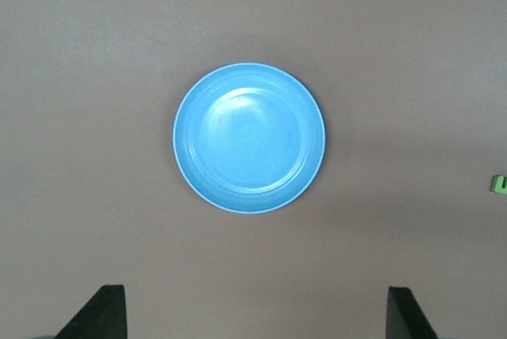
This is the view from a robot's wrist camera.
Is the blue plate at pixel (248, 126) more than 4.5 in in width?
Yes.
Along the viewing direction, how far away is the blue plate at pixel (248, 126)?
About 59.8 cm from the camera.
